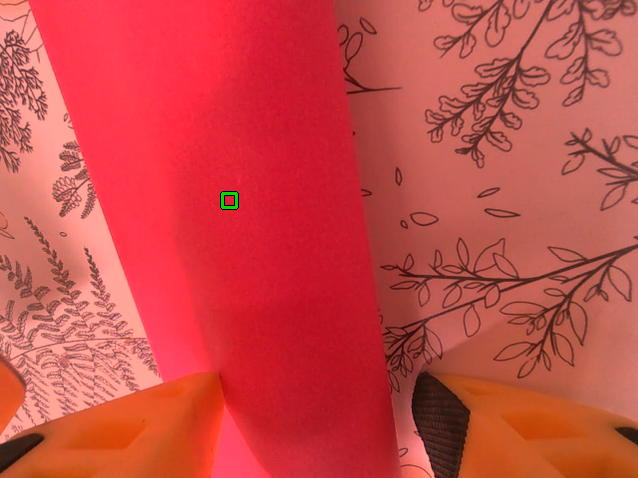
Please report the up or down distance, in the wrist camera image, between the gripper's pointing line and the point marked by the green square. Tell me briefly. Estimate: 4.7 cm up.
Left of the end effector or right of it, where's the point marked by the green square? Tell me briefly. Left for the point marked by the green square.
